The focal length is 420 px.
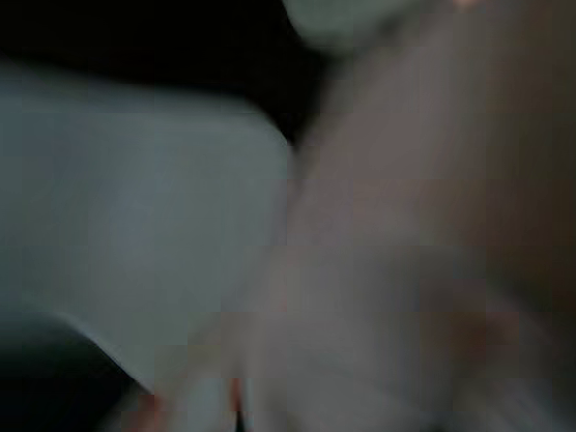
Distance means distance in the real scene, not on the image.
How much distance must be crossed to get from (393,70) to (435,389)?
7.4 cm

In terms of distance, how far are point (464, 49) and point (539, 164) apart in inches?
1.28

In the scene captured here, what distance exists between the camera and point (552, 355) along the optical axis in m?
0.07

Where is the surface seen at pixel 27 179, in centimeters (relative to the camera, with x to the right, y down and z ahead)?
(-8.9, -1.2, 14.3)

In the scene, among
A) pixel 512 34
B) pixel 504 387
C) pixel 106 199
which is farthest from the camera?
pixel 106 199

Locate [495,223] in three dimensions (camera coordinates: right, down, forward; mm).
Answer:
(44, 2, 88)

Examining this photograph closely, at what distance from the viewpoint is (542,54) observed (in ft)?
0.31

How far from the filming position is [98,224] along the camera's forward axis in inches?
5.62

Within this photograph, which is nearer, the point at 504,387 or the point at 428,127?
the point at 504,387

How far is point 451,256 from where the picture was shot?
89 millimetres

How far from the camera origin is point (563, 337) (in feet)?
0.25

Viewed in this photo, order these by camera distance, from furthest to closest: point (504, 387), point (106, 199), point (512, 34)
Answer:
1. point (106, 199)
2. point (512, 34)
3. point (504, 387)

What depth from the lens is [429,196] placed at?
9.4 cm

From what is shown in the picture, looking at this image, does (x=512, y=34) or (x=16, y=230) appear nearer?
(x=512, y=34)

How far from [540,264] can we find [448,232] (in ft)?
0.06

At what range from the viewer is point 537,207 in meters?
0.09

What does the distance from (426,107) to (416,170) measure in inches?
0.63

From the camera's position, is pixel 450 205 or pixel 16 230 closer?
pixel 450 205

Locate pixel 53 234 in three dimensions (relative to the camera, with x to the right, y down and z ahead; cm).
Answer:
(-8.1, 0.6, 14.4)

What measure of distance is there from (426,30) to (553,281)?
6.6cm

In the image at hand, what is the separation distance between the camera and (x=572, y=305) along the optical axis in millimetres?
80

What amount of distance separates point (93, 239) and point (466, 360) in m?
0.12

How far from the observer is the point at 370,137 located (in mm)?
102
